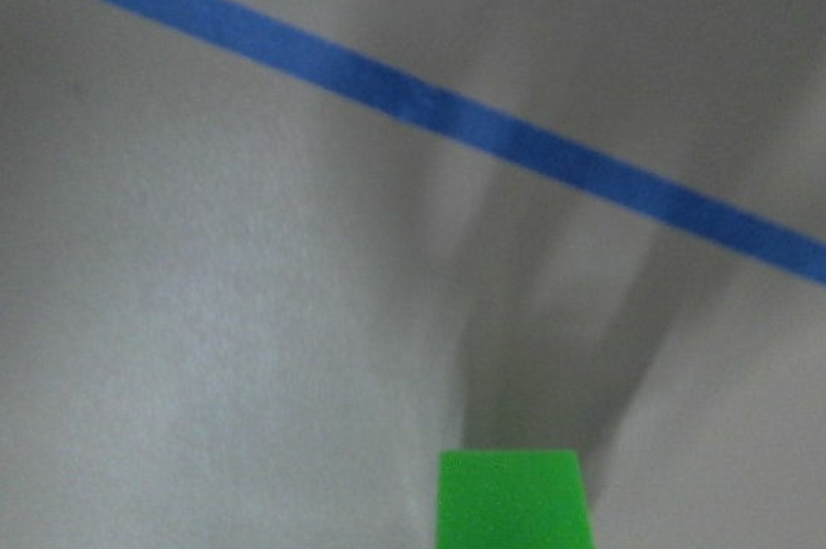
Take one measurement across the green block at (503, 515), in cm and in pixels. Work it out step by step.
Real size ≈ 3.0 cm
Opposite edges: (438, 515), (587, 515)
Size in the image = 587 - 438 = 149 px
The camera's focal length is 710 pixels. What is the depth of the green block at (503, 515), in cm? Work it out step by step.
Depth = focal length × real size / size in the image = 710 × 3.0 / 149 = 14.3 cm
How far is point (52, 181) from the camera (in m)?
0.162
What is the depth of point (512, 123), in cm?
16.4
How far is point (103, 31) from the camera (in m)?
0.152
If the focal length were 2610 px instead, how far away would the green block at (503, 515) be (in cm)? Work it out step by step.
Depth = focal length × real size / size in the image = 2610 × 3.0 / 149 = 52.6 cm
